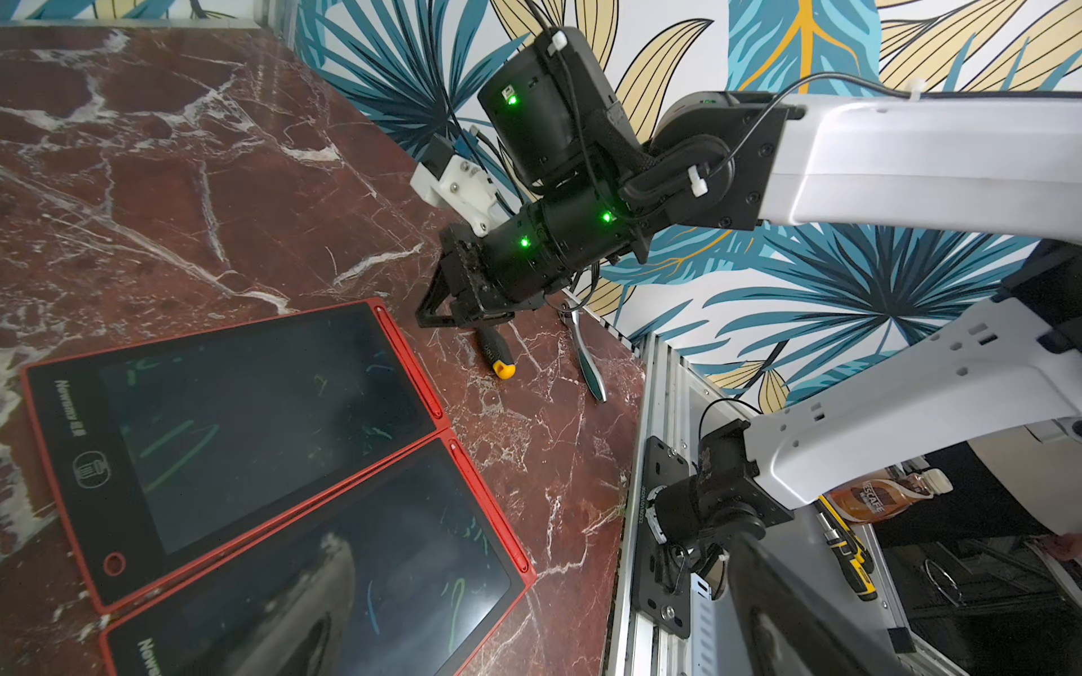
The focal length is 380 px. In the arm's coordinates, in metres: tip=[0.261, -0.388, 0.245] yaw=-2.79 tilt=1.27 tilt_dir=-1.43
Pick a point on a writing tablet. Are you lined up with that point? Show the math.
Writing tablet: at (200, 432)
Where the gripper would land if lowered straight down: (338, 643)
Gap right in the image ≈ -0.120 m
Gap up in the image ≈ 0.099 m
Image right, in the arm's axes = (cos(yaw), sin(yaw)) = (cos(-2.79), sin(-2.79)) = (-0.939, -0.344)
Image up, in the arm's axes = (-sin(yaw), cos(yaw)) = (0.344, -0.939)
Move = gap right × image right + gap up × image up = -0.120 × (-0.939, -0.344) + 0.099 × (0.344, -0.939) = (0.147, -0.052) m
Goal = tip + move = (0.261, -0.388) + (0.147, -0.052) = (0.408, -0.440) m
Length of the move = √(0.147² + (-0.052)²) = 0.156 m
Lined up (within 0.02 m)? 0.156 ≥ 0.02, so no
